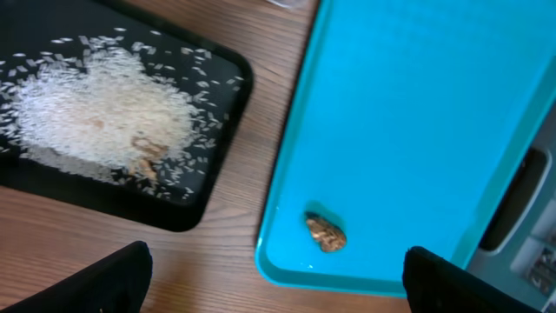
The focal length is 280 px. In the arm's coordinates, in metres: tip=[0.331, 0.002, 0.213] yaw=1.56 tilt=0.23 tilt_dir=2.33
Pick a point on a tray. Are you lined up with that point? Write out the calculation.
Tray: at (423, 98)
Going straight down, the gripper lands at: (245, 128)
Gap right in the picture ≈ 0.203 m
Gap up in the picture ≈ 0.031 m
Picture right, in the arm's axes = (cos(yaw), sin(yaw)) = (cos(1.56), sin(1.56)) = (0.011, 1.000)
Picture up, in the arm's axes = (-sin(yaw), cos(yaw)) = (-1.000, 0.011)
Move = gap right * picture right + gap up * picture up = 0.203 * (0.011, 1.000) + 0.031 * (-1.000, 0.011) = (-0.029, 0.203) m
Goal = tip + move = (0.331, 0.002) + (-0.029, 0.203) = (0.302, 0.205) m
Length of the move = sqrt((-0.029)^2 + 0.203^2) = 0.205 m
Lined up (within 0.02 m)? 0.205 >= 0.02, so no
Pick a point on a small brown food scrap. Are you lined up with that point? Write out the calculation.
Small brown food scrap: at (327, 234)
Going straight down, the gripper lands at: (245, 128)
Gap right in the picture ≈ 0.089 m
Gap up in the picture ≈ -0.120 m
Picture right, in the arm's axes = (cos(yaw), sin(yaw)) = (cos(1.56), sin(1.56)) = (0.011, 1.000)
Picture up, in the arm's axes = (-sin(yaw), cos(yaw)) = (-1.000, 0.011)
Move = gap right * picture right + gap up * picture up = 0.089 * (0.011, 1.000) + (-0.120) * (-1.000, 0.011) = (0.121, 0.088) m
Goal = tip + move = (0.331, 0.002) + (0.121, 0.088) = (0.452, 0.090) m
Length of the move = sqrt(0.121^2 + 0.088^2) = 0.150 m
Lined up (within 0.02 m)? 0.150 >= 0.02, so no
